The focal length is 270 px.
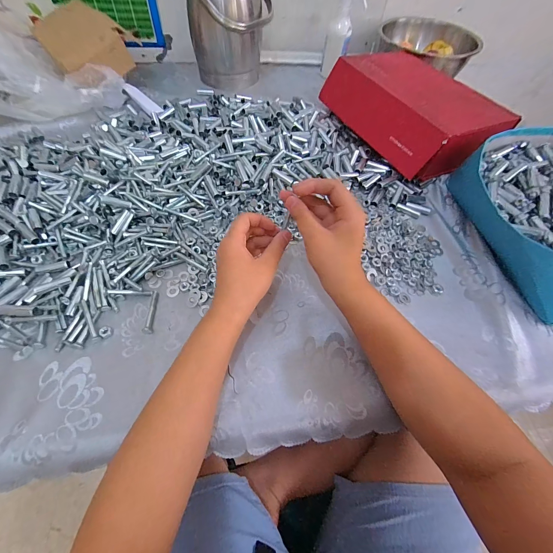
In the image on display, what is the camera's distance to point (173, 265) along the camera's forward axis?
1.241 feet

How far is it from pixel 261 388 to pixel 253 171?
0.34 metres

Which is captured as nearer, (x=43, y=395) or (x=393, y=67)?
(x=43, y=395)

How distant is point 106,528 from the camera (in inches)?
7.60

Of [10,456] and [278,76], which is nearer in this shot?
[10,456]

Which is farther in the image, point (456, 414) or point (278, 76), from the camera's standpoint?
point (278, 76)

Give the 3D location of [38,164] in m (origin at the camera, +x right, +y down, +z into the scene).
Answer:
(-0.396, -0.186, 0.446)

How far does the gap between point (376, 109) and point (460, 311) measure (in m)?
0.38

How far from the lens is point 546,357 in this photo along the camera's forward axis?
341 mm

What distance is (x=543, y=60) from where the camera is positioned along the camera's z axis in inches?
34.81

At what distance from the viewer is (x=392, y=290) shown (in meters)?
0.38

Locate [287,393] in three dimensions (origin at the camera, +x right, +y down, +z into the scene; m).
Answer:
(0.011, 0.128, 0.298)

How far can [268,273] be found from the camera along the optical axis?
11.65 inches

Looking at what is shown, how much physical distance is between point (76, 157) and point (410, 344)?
552 mm

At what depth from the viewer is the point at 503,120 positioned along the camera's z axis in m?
0.47

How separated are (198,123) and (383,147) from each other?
34.9 cm

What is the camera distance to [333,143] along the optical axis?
1.783ft

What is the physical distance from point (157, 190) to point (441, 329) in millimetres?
442

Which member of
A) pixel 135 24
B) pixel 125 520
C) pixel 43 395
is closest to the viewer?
pixel 125 520

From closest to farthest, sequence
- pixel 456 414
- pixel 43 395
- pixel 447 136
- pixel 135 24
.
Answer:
pixel 456 414, pixel 43 395, pixel 447 136, pixel 135 24

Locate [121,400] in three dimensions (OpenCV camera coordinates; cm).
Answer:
(-16.4, 13.2, 28.5)

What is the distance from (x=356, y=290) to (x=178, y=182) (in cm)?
32.5

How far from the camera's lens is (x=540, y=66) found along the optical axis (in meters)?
0.90
